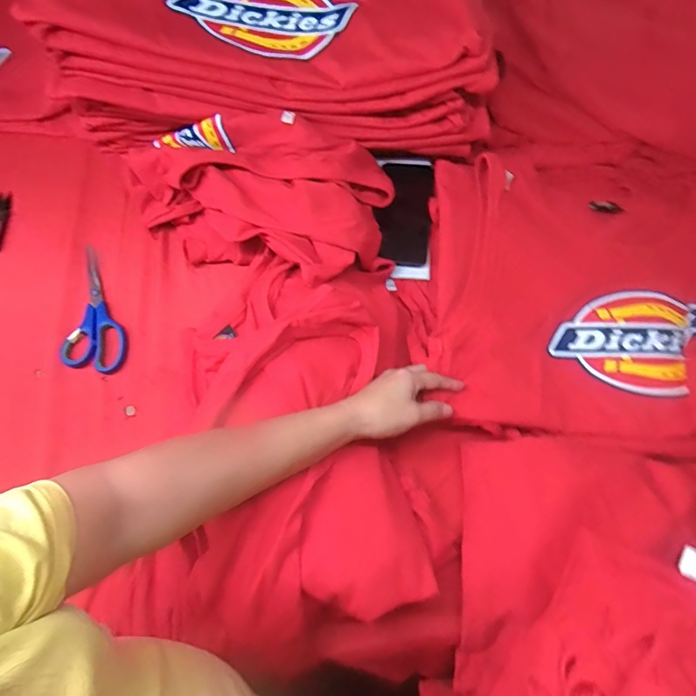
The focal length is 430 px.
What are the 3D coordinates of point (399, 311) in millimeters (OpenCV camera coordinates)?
(67, -48, 557)

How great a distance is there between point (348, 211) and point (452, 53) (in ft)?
0.692

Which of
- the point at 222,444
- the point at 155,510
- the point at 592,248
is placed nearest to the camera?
the point at 155,510

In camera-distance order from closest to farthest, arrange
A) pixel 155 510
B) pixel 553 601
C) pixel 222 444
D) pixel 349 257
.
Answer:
pixel 155 510 → pixel 222 444 → pixel 553 601 → pixel 349 257

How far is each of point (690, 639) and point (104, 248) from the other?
28.09 inches

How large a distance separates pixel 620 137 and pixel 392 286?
0.428m

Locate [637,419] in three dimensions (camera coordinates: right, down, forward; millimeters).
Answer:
(340, 84, 504)

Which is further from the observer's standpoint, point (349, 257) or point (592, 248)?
point (592, 248)

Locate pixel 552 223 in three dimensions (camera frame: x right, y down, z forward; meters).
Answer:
(0.279, -0.169, 0.584)

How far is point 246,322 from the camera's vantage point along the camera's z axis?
1.561ft

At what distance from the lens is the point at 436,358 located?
1.593 feet

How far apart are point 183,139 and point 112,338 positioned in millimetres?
294

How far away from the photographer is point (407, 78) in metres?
0.517

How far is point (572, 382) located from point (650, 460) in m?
0.112

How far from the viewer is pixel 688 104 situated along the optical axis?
616 millimetres

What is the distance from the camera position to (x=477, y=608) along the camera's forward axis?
16.53 inches

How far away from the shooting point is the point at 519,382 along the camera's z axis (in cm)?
51.0

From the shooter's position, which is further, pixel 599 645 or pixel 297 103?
pixel 297 103

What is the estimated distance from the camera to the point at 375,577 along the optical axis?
387 millimetres

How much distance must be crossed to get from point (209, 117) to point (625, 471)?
2.141 ft

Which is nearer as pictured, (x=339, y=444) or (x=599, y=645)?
(x=599, y=645)

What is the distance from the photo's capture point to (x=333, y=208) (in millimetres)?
521

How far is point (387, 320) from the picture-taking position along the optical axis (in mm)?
519
